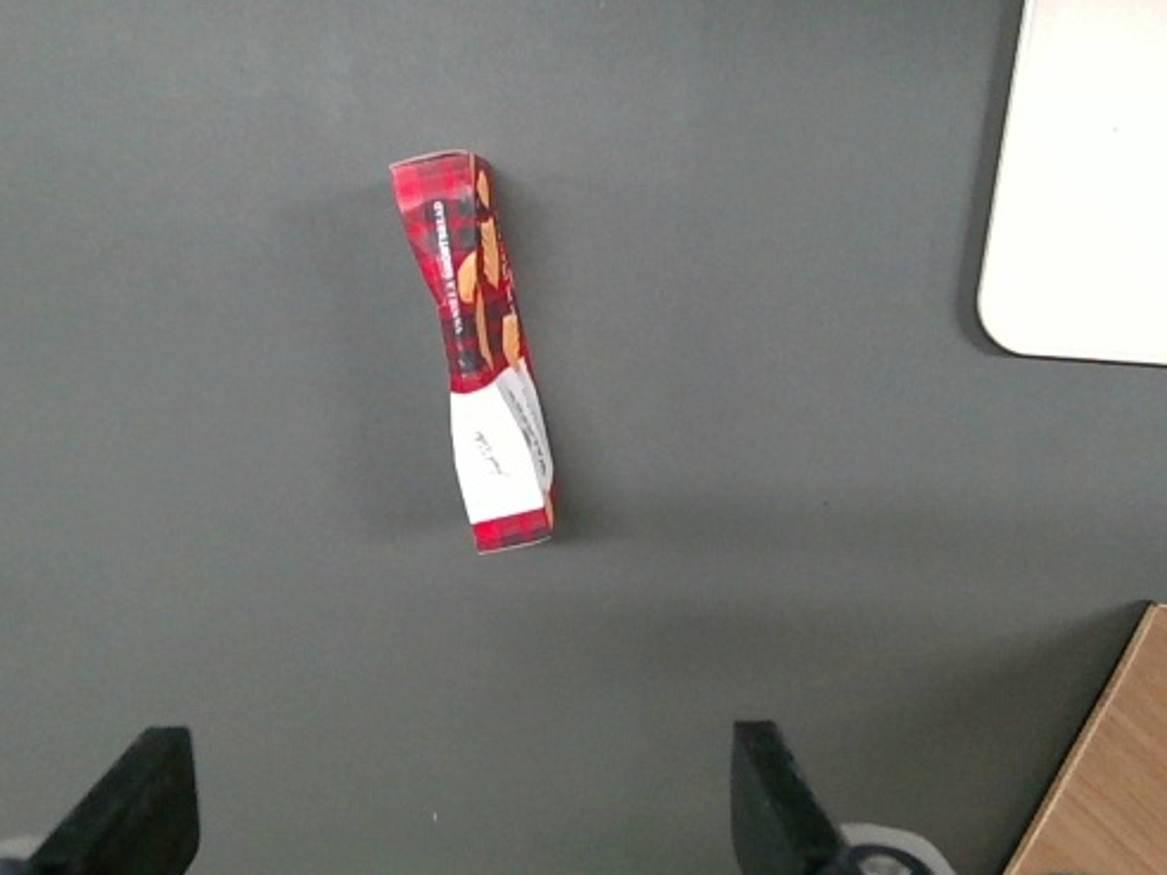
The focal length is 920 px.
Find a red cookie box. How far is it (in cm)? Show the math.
Pixel: (482, 352)
Edges: (435, 155), (521, 544)
Size in pixels = √((521 - 435)² + (544 - 155)²) = 398 px
Actual size ≈ 20.6 cm
Depth = focal length · actual size / size in pixels = 920 · 20.6 / 398 = 47.6 cm
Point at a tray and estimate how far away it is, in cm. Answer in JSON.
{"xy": [1156, 138], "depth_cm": 54.4}
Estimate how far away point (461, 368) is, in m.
0.467
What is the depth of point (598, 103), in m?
0.551
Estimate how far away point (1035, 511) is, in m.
0.596
